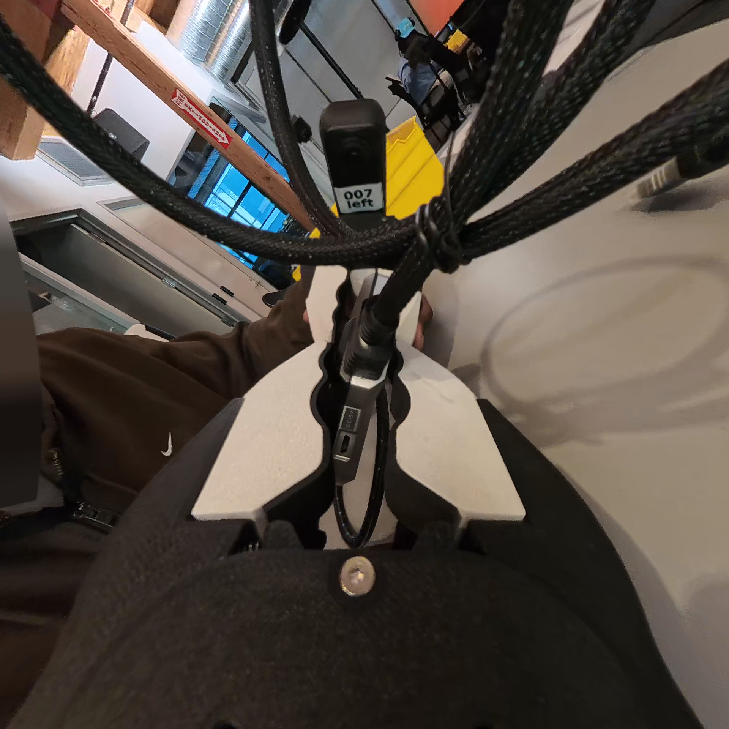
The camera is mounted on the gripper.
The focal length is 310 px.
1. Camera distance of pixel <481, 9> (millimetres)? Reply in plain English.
From the lens, pixel <481, 9> is about 1566 millimetres away.
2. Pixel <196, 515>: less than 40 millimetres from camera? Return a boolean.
false
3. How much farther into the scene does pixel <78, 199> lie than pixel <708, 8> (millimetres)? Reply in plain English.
Behind pixel <708, 8>, at a greater camera distance, sits pixel <78, 199>, by 2550 millimetres.
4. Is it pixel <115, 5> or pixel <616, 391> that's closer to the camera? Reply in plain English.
Looking at pixel <115, 5> and pixel <616, 391>, the camera sits closer to pixel <616, 391>.
